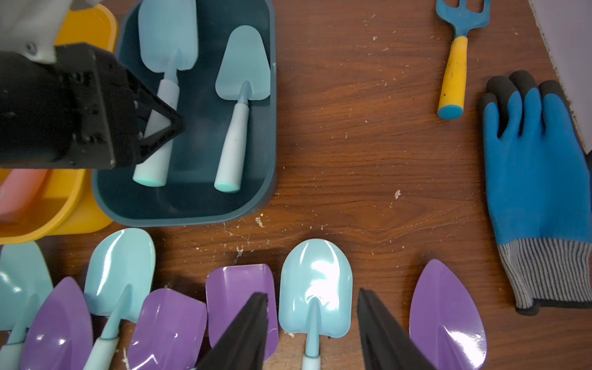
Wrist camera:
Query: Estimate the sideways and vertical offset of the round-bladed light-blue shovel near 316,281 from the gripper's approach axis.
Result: It's 7 mm right and 91 mm down in the gripper's frame.
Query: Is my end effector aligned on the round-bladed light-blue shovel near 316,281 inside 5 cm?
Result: Nope.
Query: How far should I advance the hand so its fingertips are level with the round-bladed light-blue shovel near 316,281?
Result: Estimated 89 mm.
